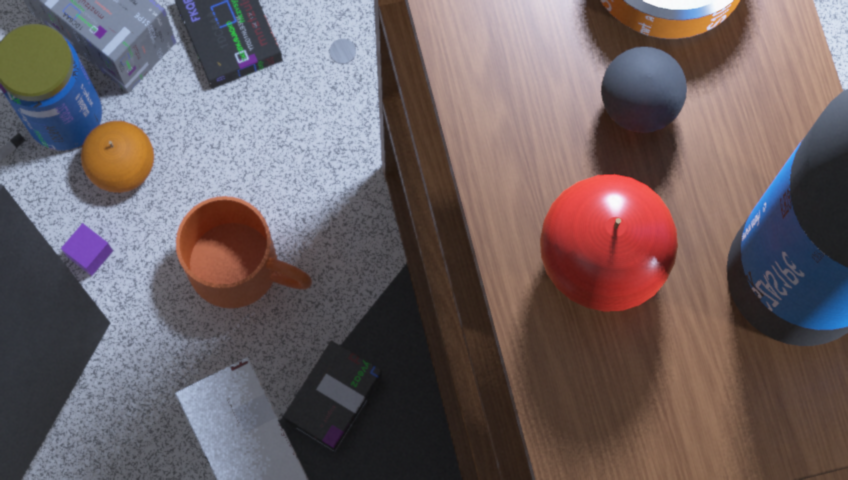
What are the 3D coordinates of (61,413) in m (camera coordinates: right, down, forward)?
(-0.302, 0.145, 1.442)

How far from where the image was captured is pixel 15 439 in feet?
4.21

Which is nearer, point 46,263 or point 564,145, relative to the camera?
point 564,145

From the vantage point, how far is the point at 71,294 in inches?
49.02

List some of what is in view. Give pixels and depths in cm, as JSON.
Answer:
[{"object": "jar", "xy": [48, 86], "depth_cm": 136.9}, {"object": "mug", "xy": [232, 253], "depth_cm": 147.4}]

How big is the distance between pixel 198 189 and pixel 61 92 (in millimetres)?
162

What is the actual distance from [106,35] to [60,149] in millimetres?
115

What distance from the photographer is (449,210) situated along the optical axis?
1.08 m

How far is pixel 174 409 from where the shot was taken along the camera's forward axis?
1.44m

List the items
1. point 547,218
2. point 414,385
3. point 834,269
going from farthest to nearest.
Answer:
point 414,385 > point 547,218 > point 834,269

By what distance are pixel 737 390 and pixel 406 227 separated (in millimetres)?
635

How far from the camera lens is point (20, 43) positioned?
1.38m

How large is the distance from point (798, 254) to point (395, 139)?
0.58 meters

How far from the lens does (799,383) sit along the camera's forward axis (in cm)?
86.7

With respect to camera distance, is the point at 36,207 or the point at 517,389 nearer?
the point at 517,389

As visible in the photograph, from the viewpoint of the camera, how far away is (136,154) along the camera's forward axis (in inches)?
56.98

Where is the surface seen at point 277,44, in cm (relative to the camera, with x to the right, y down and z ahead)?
(-12.7, -17.0, 150.5)

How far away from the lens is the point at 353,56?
1524mm
